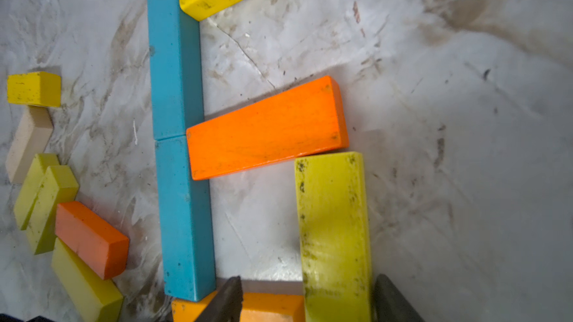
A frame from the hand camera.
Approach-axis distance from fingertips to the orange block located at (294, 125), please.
0.031 meters
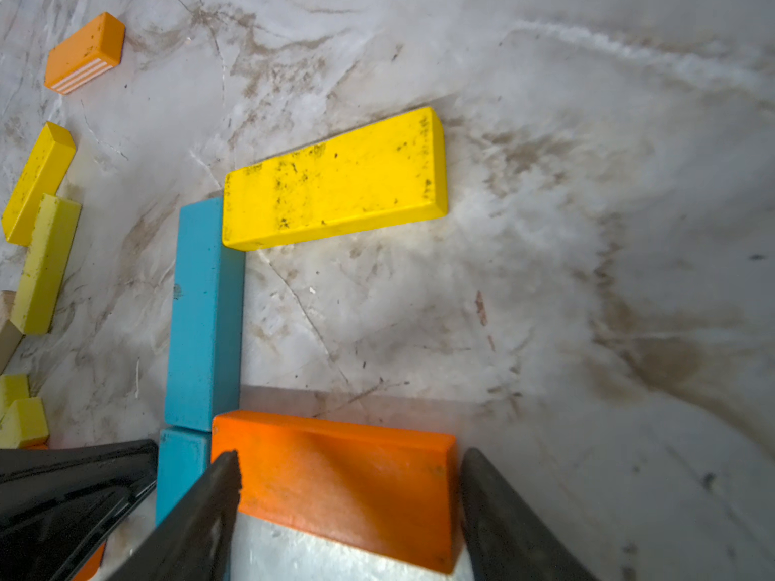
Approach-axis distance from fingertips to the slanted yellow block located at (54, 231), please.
0.153 meters
